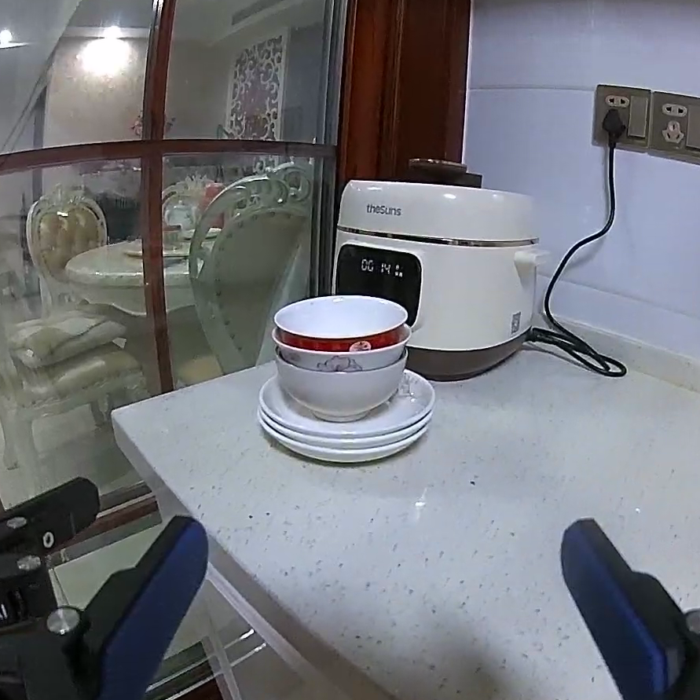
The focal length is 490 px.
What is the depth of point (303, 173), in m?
0.643
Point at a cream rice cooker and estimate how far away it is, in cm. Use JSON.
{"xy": [437, 269], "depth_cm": 44.8}
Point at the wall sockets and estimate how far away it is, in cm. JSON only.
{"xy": [679, 125], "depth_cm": 45.5}
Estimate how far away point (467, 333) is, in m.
0.477
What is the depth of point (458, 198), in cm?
43.1
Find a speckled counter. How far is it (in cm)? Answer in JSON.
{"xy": [535, 497], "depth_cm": 33.1}
